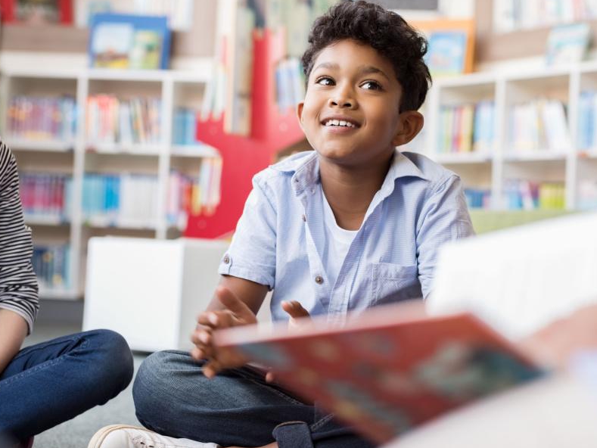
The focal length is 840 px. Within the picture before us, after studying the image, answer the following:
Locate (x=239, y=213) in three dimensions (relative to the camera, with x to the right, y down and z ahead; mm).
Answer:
(-223, -41, 3200)

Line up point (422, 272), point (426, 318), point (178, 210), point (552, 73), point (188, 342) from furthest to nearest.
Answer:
point (178, 210)
point (552, 73)
point (188, 342)
point (422, 272)
point (426, 318)

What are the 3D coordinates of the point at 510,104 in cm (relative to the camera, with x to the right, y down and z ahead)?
(104, -59, 410)

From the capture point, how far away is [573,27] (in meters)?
3.86

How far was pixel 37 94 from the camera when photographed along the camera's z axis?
484 centimetres

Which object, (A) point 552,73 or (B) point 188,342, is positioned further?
(A) point 552,73

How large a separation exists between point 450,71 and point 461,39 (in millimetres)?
166

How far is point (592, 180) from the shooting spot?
3.85m

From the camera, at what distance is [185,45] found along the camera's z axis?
4619 millimetres

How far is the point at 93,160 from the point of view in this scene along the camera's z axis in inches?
187

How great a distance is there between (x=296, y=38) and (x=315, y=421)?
2.24 m

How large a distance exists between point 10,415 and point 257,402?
0.35m

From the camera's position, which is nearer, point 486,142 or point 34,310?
point 34,310

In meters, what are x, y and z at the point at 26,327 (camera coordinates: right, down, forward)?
(-0.44, 0.17, 1.37)

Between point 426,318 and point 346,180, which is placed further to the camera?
point 346,180

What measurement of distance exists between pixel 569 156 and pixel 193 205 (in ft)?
6.47

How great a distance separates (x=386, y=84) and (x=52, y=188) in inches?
141

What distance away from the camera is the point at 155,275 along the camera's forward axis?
9.70 feet

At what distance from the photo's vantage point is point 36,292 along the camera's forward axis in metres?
1.42

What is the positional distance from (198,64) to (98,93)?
607 mm

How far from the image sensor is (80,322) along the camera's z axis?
4.47 meters

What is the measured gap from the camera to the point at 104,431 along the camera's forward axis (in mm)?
1163

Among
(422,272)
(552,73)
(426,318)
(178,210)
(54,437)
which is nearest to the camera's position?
(426,318)
